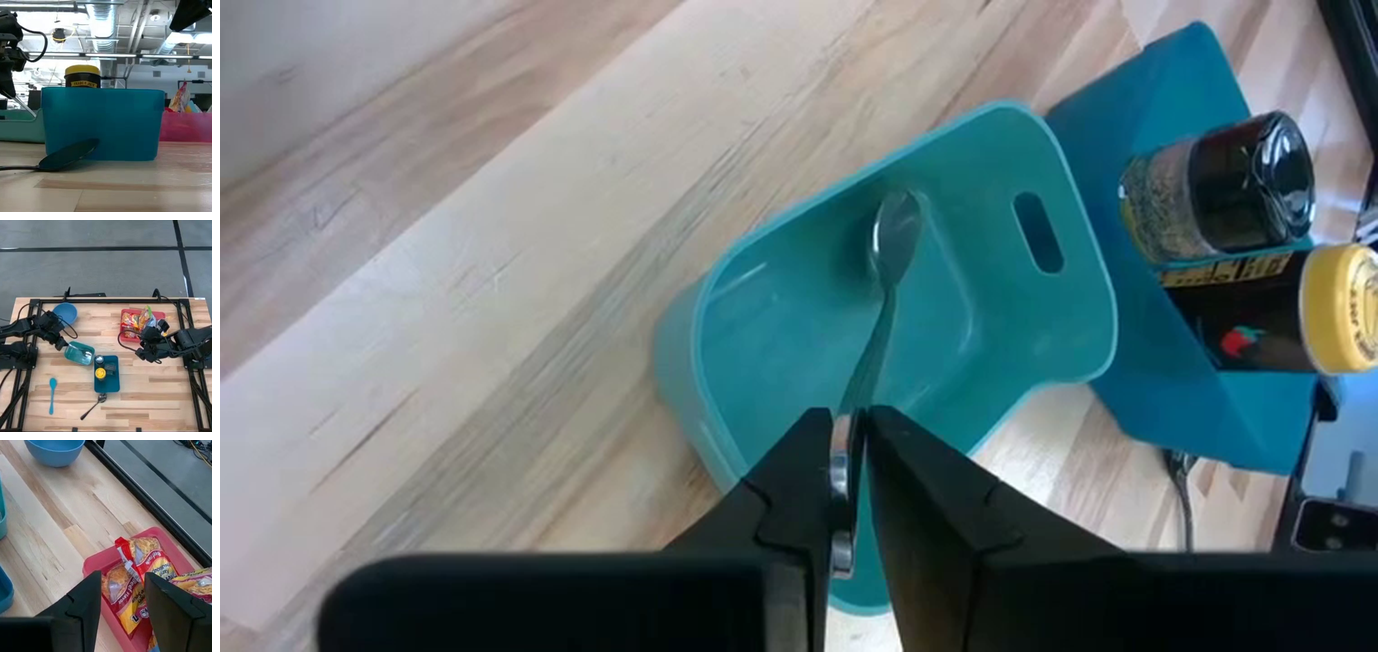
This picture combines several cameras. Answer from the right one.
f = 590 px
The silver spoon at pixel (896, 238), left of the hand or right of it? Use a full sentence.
The silver spoon at pixel (896, 238) is positioned to the gripper's right.
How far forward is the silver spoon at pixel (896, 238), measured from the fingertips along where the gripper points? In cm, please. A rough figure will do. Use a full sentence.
The fingertips would draw level with the silver spoon at pixel (896, 238) after a forward move of 12 cm.
